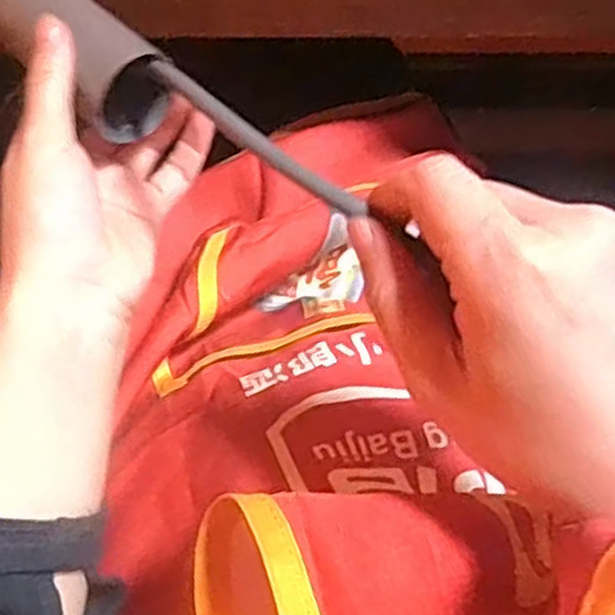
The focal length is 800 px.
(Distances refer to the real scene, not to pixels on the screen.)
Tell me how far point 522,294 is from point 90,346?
15.4cm

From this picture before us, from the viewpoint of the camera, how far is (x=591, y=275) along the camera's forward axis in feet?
0.654

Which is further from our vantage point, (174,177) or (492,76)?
(492,76)

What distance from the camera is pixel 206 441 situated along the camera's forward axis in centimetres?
33.7

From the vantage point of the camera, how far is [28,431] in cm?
26.7

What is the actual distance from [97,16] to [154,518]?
0.205 metres

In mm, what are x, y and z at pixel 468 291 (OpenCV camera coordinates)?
(38, -4, 203)

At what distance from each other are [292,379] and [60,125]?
5.82 inches

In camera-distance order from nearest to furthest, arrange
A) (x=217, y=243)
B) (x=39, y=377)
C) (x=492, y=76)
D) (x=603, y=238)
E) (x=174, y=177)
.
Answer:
(x=603, y=238) → (x=39, y=377) → (x=174, y=177) → (x=217, y=243) → (x=492, y=76)

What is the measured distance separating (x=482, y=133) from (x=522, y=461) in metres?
1.127

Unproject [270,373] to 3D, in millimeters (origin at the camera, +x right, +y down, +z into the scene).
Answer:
(-18, 31, 367)

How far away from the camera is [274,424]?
33.0cm

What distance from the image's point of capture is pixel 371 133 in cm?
51.0

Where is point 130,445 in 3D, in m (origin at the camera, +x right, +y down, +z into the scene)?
(-0.081, 0.063, 0.355)

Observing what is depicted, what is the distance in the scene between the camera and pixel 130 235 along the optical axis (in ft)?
0.995

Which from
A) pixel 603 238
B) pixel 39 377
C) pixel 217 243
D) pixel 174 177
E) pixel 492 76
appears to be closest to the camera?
pixel 603 238

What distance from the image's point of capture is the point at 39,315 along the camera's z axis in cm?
26.9

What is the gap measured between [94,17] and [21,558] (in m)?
0.210

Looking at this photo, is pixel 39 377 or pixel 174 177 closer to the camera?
pixel 39 377

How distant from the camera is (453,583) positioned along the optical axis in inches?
9.39

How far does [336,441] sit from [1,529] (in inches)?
5.18

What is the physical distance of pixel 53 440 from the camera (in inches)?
10.73
